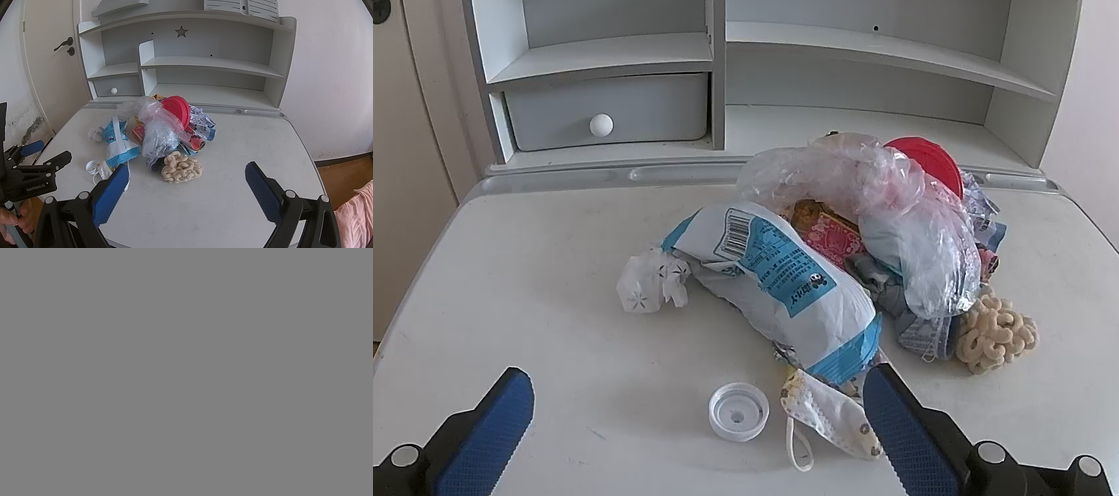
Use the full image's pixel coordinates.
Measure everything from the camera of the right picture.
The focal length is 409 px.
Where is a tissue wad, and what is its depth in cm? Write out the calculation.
Location: (650, 282)
Edges: (618, 280), (685, 280)
Size in the image = 685 − 618 = 67 px
True size ≈ 4.3 cm
Distance from the camera = focal length × true size / size in the image = 409 × 4.3 / 67 = 26.2 cm
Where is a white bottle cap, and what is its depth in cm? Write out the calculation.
Location: (740, 412)
Edges: (708, 412), (769, 412)
Size in the image = 769 − 708 = 61 px
True size ≈ 3.3 cm
Distance from the camera = focal length × true size / size in the image = 409 × 3.3 / 61 = 22.1 cm
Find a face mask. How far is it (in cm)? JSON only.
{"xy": [832, 412], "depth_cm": 19.0}
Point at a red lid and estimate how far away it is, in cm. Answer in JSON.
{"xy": [928, 160], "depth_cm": 26.3}
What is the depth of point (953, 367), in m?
0.227
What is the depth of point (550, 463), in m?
0.190
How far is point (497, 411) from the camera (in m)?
0.085
